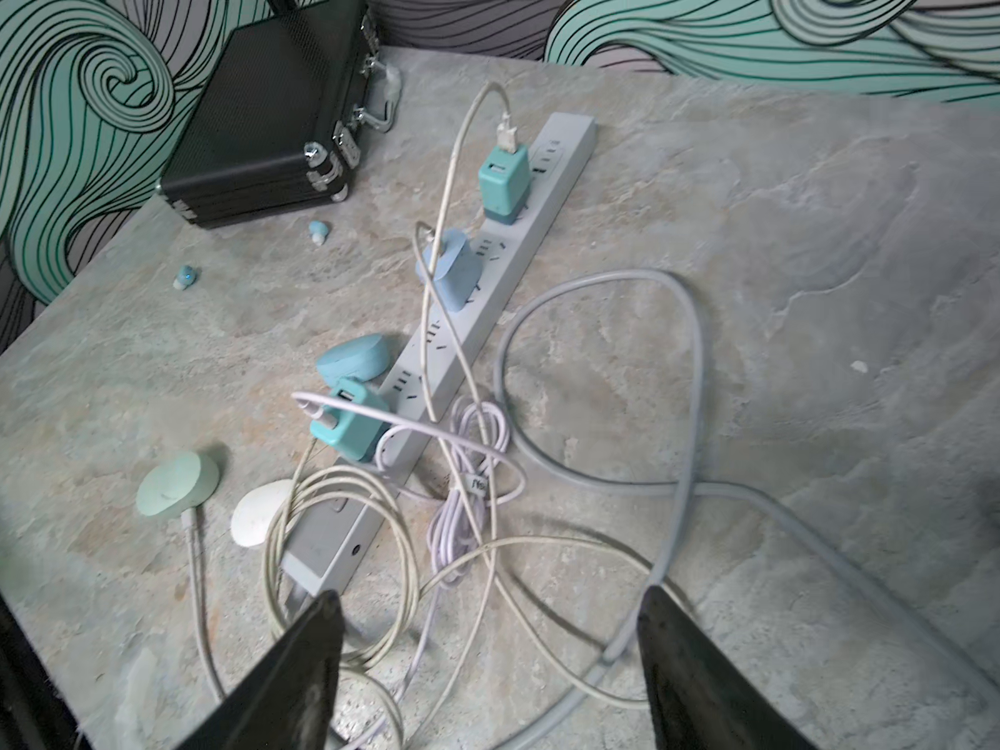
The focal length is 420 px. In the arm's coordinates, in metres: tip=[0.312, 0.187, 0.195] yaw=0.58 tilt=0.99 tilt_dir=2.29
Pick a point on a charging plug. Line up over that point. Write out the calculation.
Charging plug: pixel (504, 175)
Where the gripper would land: (544, 619)
Gap right in the picture ~ -0.007 m
Gap up in the picture ~ 0.280 m
Picture right, in the arm's axes = (cos(yaw), sin(yaw)) = (cos(0.58), sin(0.58)) = (0.836, 0.548)
Picture up, in the arm's axes = (-sin(yaw), cos(yaw)) = (-0.548, 0.836)
Move = gap right * picture right + gap up * picture up = -0.007 * (0.836, 0.548) + 0.280 * (-0.548, 0.836) = (-0.159, 0.230) m
Goal = tip + move = (0.312, 0.187) + (-0.159, 0.230) = (0.153, 0.417) m
Distance to move = sqrt((-0.159)**2 + 0.230**2) = 0.280 m
Lined up before moving (within 0.02 m)? 0.280 >= 0.02, so no
